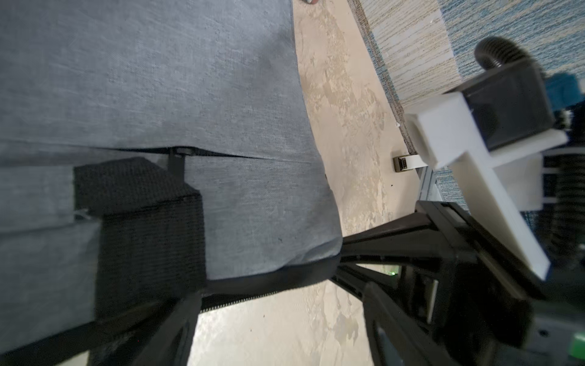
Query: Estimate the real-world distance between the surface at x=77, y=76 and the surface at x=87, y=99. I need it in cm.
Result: 1.0 centimetres.
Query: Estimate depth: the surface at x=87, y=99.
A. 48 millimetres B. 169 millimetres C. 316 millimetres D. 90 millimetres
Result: D
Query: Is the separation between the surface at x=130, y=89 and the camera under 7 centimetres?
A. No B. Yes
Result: A
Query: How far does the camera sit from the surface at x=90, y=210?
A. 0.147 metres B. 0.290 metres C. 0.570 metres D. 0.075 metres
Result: D
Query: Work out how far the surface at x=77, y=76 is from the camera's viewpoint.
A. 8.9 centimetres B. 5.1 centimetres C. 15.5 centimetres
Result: A
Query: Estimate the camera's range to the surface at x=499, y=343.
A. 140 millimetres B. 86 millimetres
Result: B
